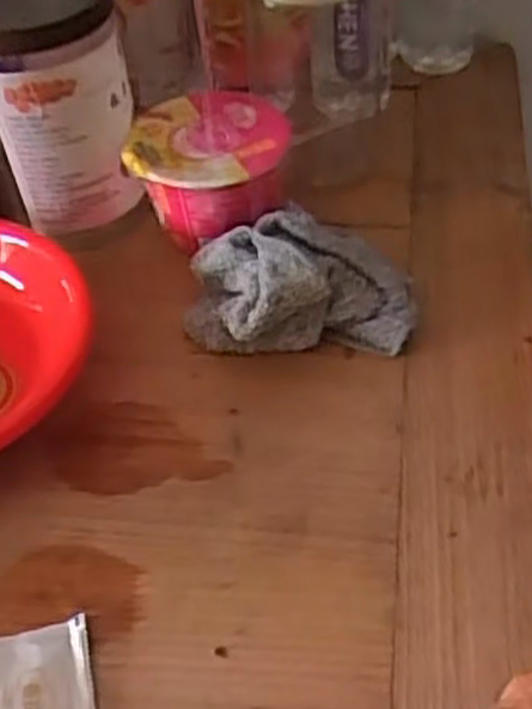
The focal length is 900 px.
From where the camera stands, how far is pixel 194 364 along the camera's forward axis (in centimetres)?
52.8

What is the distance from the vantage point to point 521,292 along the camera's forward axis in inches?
21.84

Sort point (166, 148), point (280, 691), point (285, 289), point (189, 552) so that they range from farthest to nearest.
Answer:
point (166, 148)
point (285, 289)
point (189, 552)
point (280, 691)

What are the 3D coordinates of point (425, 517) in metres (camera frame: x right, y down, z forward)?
(0.080, 0.082, 0.445)

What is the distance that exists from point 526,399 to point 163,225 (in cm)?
25.4

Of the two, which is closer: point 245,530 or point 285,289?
point 245,530

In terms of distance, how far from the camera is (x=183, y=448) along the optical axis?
19.17 inches

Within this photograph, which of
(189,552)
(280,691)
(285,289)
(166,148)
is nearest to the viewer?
(280,691)

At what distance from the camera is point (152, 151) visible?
1.818ft

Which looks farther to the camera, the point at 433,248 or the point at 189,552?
the point at 433,248

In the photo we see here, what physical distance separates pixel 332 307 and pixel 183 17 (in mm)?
266

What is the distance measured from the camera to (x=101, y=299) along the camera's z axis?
55.7cm

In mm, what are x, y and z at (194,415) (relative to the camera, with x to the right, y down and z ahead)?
(-39, 34, 500)

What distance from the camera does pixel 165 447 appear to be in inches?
19.16

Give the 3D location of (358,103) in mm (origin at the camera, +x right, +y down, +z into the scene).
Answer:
(67, -179, 652)

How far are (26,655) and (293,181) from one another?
0.337 metres

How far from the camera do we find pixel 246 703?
0.391 meters

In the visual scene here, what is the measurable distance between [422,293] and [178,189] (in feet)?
0.521

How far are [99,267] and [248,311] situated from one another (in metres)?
0.132

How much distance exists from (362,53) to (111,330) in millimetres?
287

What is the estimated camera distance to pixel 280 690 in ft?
1.291

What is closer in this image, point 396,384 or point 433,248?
point 396,384

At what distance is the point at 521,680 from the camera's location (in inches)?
12.48
